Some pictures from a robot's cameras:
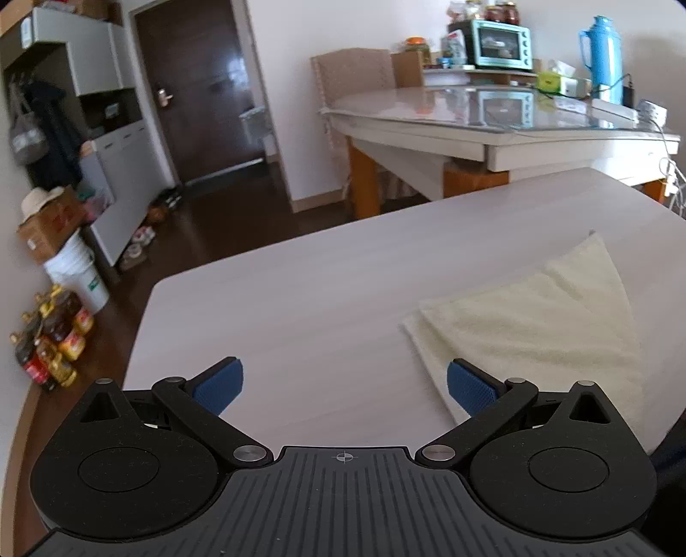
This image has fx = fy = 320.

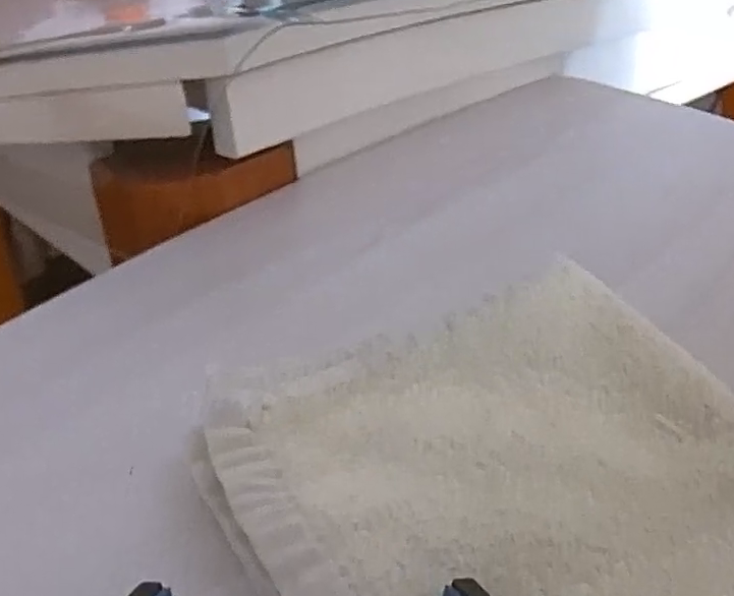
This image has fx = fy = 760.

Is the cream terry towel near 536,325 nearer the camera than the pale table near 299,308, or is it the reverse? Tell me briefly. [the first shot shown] The cream terry towel.
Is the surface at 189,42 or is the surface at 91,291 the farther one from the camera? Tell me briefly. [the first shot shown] The surface at 189,42 is further away.
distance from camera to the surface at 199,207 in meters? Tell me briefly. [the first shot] I'd estimate 2.49m.
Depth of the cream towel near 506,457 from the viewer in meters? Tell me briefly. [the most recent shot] The cream towel near 506,457 sits about 0.20m away.
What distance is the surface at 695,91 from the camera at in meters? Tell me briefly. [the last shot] Looks like 0.73m.
